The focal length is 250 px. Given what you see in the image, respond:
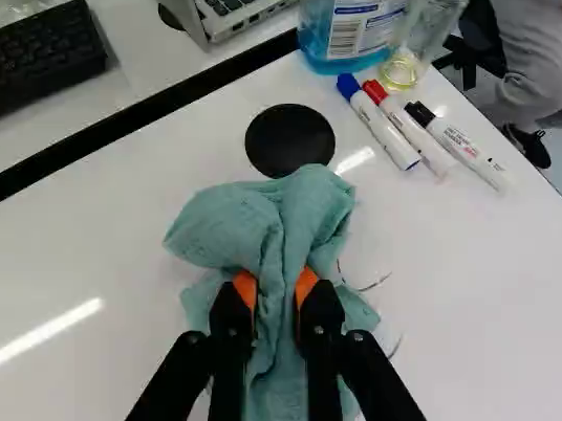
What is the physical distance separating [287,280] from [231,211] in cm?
4.7

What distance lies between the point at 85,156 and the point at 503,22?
1087mm

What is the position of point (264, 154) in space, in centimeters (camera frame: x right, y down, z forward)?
(-1.6, -5.5, 25.3)

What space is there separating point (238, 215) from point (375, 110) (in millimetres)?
196

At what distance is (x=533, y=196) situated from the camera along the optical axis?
9.48 inches

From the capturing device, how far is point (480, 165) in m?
0.238

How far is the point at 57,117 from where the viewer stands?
0.263 metres

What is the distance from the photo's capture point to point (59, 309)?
199 millimetres

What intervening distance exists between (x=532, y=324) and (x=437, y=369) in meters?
0.092

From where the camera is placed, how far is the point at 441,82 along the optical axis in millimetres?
286

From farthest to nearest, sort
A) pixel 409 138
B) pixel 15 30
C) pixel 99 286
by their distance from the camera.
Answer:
pixel 15 30, pixel 409 138, pixel 99 286

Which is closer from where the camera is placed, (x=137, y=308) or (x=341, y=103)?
(x=137, y=308)

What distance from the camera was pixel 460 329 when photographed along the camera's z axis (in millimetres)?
199

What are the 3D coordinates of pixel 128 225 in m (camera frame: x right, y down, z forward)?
(-0.141, 0.014, 0.227)

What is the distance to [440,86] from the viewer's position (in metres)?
0.284

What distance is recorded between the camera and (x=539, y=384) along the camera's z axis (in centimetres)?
18.4

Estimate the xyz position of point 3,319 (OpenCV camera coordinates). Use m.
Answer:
(-0.237, 0.093, 0.195)

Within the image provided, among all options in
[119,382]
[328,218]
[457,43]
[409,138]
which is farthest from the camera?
[457,43]

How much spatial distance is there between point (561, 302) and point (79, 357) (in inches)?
16.02

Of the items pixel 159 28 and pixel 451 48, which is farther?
pixel 451 48

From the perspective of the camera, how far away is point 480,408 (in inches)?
7.03

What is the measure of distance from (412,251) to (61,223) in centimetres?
32.2

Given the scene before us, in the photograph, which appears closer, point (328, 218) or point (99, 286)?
point (328, 218)
